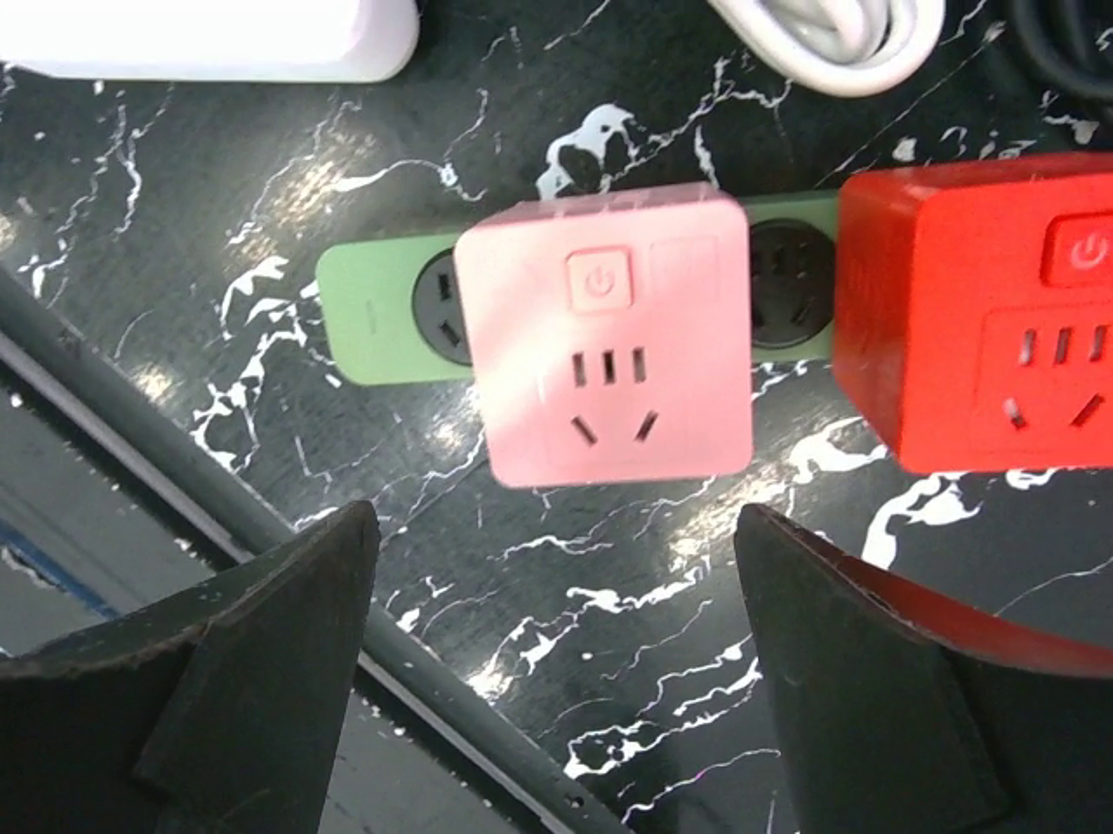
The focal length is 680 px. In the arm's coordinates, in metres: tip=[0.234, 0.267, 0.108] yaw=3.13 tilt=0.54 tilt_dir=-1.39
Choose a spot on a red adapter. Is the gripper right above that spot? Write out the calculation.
Red adapter: pixel (974, 322)
Going straight down, the gripper lands at: (560, 495)
Gap right in the image ~ 0.083 m
Gap up in the image ~ 0.042 m
Image right, in the arm's axes = (cos(yaw), sin(yaw)) = (cos(3.13), sin(3.13)) = (-1.000, 0.012)
Image up, in the arm's axes = (-sin(yaw), cos(yaw)) = (-0.012, -1.000)
Move = gap right * image right + gap up * image up = 0.083 * (-1.000, 0.012) + 0.042 * (-0.012, -1.000) = (-0.084, -0.041) m
New position = tip + move = (0.234, 0.267) + (-0.084, -0.041) = (0.150, 0.226) m
Length of the move = sqrt((-0.084)**2 + (-0.041)**2) = 0.093 m
Lined up (within 0.02 m)? 0.093 >= 0.02, so no
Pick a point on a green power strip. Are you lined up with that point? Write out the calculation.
Green power strip: pixel (376, 313)
Going straight down, the gripper lands at: (560, 495)
Gap right in the image ~ -0.064 m
Gap up in the image ~ 0.030 m
Image right, in the arm's axes = (cos(yaw), sin(yaw)) = (cos(3.13), sin(3.13)) = (-1.000, 0.012)
Image up, in the arm's axes = (-sin(yaw), cos(yaw)) = (-0.012, -1.000)
Move = gap right * image right + gap up * image up = -0.064 * (-1.000, 0.012) + 0.030 * (-0.012, -1.000) = (0.064, -0.031) m
New position = tip + move = (0.234, 0.267) + (0.064, -0.031) = (0.298, 0.236) m
Length of the move = sqrt(0.064**2 + (-0.031)**2) = 0.071 m
Lined up (within 0.02 m)? 0.071 >= 0.02, so no
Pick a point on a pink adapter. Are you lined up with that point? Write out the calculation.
Pink adapter: pixel (613, 336)
Going straight down, the gripper lands at: (560, 495)
Gap right in the image ~ 0.012 m
Gap up in the image ~ 0.038 m
Image right, in the arm's axes = (cos(yaw), sin(yaw)) = (cos(3.13), sin(3.13)) = (-1.000, 0.012)
Image up, in the arm's axes = (-sin(yaw), cos(yaw)) = (-0.012, -1.000)
Move = gap right * image right + gap up * image up = 0.012 * (-1.000, 0.012) + 0.038 * (-0.012, -1.000) = (-0.012, -0.038) m
New position = tip + move = (0.234, 0.267) + (-0.012, -0.038) = (0.222, 0.229) m
Length of the move = sqrt((-0.012)**2 + (-0.038)**2) = 0.040 m
Lined up (within 0.02 m)? 0.040 >= 0.02, so no
